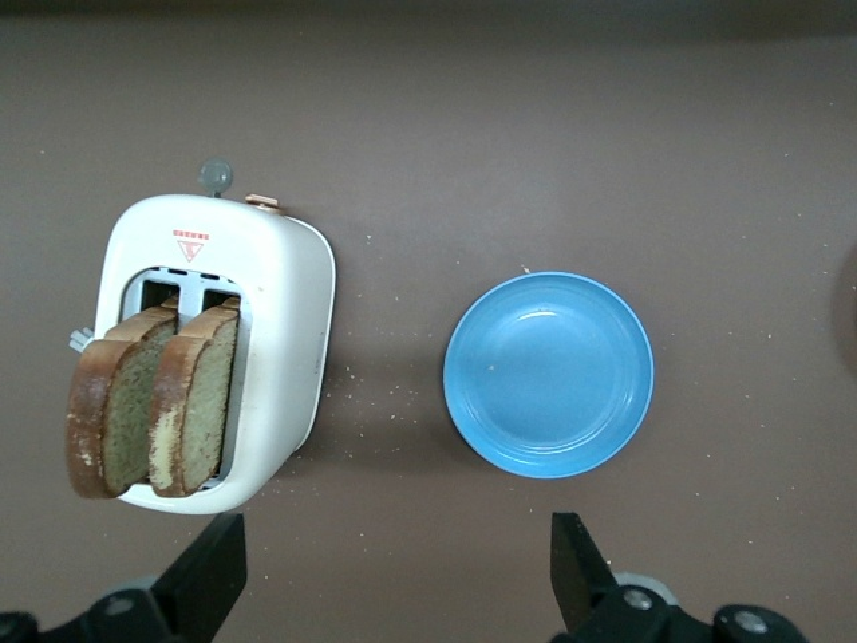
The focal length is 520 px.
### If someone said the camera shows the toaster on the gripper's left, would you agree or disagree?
Agree.

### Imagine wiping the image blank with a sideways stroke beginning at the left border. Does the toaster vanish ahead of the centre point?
Yes.

